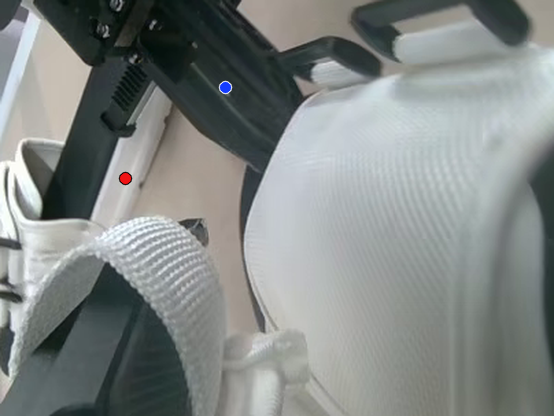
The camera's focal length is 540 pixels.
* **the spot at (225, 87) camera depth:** 17 centimeters
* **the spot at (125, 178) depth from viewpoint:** 36 centimeters
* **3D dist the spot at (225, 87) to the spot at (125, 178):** 22 centimeters
